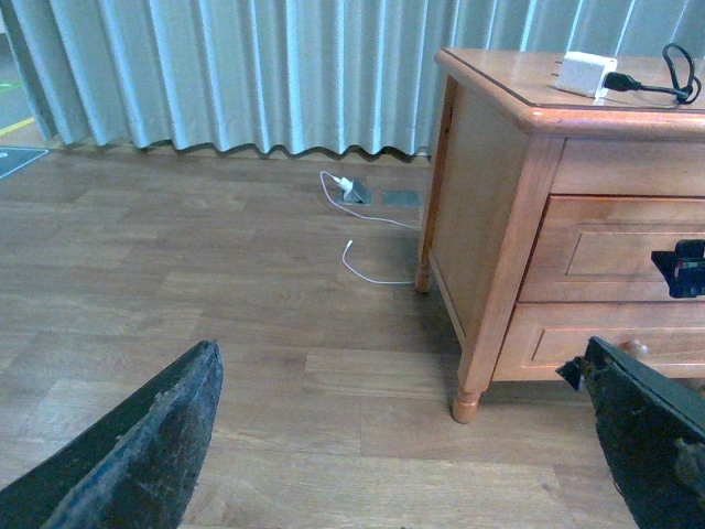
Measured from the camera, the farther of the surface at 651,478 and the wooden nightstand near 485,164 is the wooden nightstand near 485,164.
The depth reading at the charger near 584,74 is 448 millimeters.
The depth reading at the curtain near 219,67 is 1560 millimeters.
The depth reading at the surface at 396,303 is 992 millimeters.
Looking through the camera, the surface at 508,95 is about 460 millimeters away.
